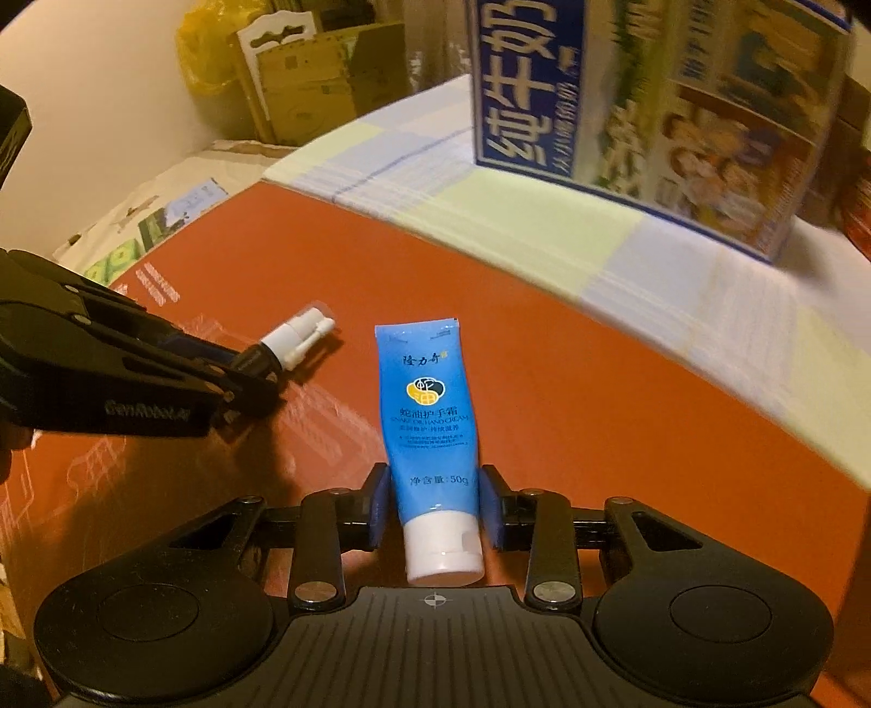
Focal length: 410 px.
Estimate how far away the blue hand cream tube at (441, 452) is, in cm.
14.1
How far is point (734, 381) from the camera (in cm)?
18.6
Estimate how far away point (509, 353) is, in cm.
21.0
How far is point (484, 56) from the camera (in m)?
0.240
